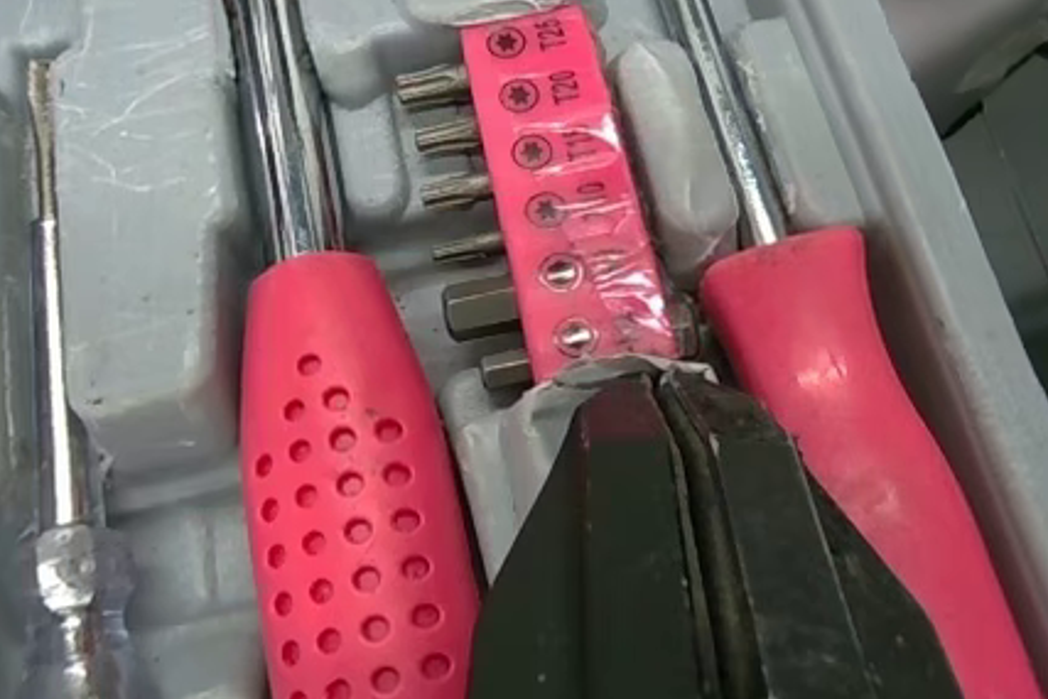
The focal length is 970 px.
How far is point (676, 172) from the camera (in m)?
0.113
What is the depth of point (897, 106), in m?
0.112
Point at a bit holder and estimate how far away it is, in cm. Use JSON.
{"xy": [553, 190], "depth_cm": 10.9}
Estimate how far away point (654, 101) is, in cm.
11.6
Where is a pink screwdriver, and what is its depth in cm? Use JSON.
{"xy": [867, 408], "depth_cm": 9.7}
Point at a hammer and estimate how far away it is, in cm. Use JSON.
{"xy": [276, 141], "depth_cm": 11.4}
